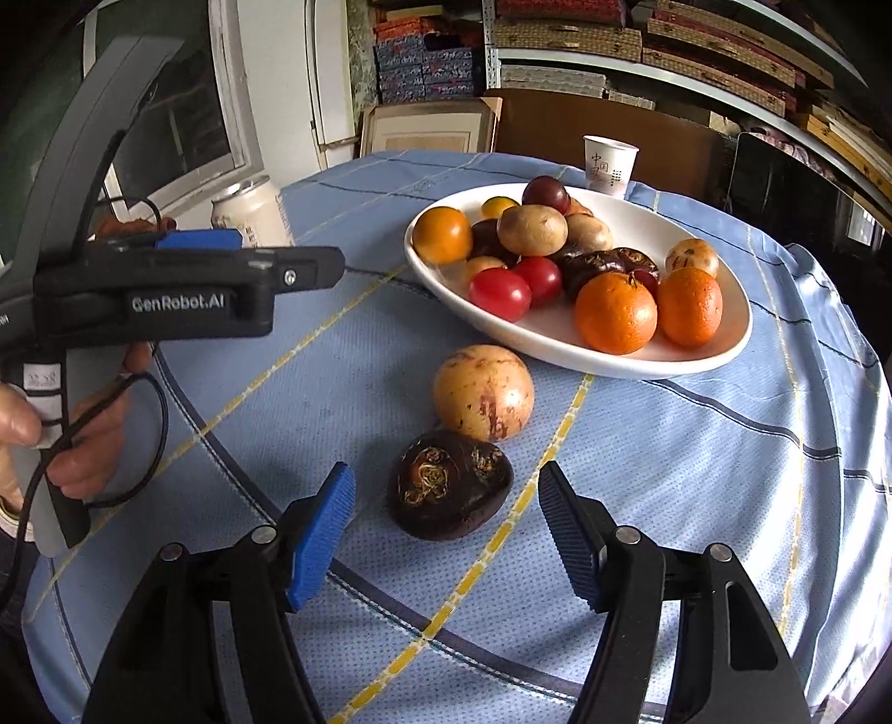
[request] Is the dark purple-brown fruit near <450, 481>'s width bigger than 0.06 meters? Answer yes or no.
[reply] no
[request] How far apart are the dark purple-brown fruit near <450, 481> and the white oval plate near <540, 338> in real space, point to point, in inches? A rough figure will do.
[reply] 3 inches
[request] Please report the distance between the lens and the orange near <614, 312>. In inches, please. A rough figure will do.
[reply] 6 inches
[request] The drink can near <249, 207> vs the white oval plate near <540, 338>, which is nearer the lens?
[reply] the white oval plate
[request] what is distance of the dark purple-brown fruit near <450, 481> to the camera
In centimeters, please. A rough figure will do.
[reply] 12 centimeters
